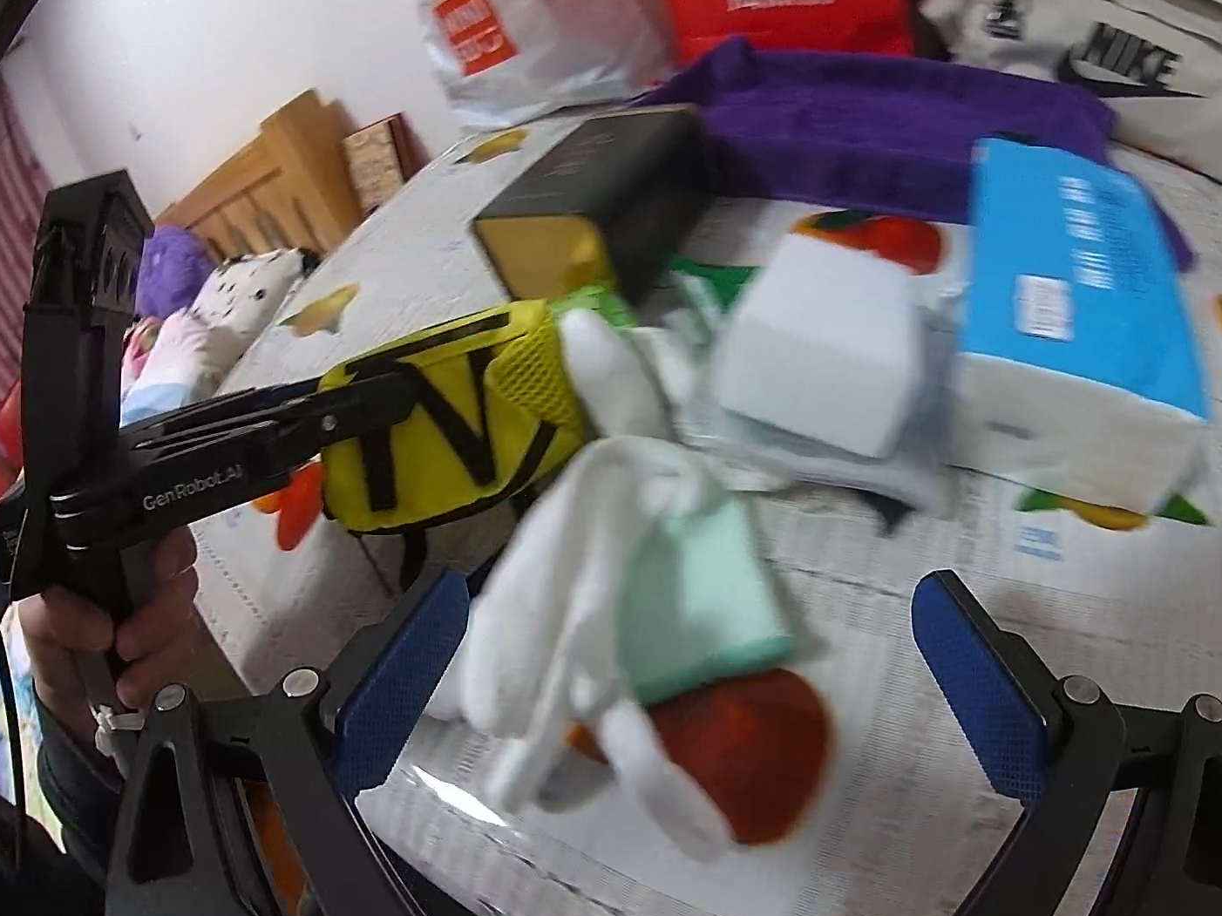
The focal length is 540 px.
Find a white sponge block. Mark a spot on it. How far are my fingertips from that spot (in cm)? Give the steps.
Where the fingertips would meet: pixel (693, 566), depth ≈ 12.9 cm
White sponge block: pixel (820, 355), depth ≈ 13.4 cm
Ahead = object depth - fingertip depth = 13.4 - 12.9 = 0.5 cm
Right of the fingertips ≈ 3.3 cm
Down from the fingertips ≈ -5.3 cm
Distance = √(ahead² + right² + down²) = √(0.5² + 3.3² + (-5.3)²) = 6.3 cm
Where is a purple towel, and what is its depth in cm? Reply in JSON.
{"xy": [840, 130], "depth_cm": 33.3}
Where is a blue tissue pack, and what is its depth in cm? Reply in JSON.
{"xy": [1082, 386], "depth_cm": 11.8}
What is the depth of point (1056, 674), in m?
0.12
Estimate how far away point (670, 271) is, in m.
0.27
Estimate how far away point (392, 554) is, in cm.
19.4
